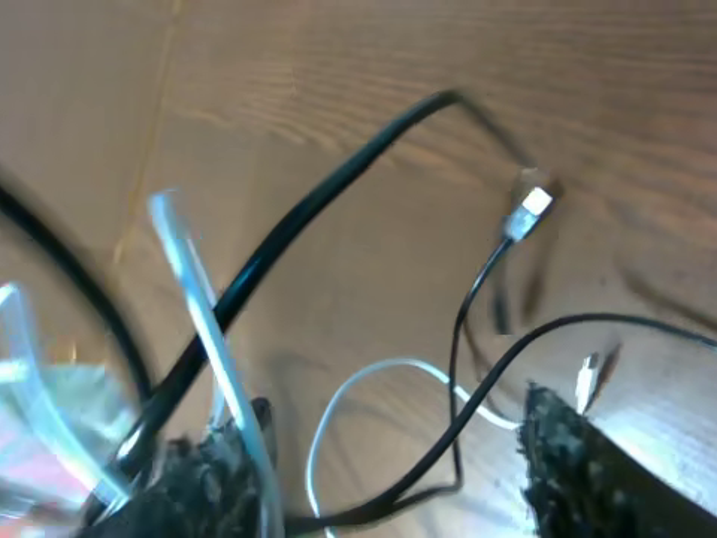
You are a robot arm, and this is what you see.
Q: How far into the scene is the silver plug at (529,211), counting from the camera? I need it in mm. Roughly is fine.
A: 293 mm
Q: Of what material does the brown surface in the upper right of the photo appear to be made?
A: Wood or wood-effect laminate
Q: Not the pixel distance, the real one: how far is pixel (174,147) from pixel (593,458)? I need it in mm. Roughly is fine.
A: 758 mm
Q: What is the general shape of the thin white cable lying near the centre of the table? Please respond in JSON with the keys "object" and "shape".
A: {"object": "thin white cable", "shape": "curved"}
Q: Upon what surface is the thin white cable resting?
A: On the brown wooden-looking surface
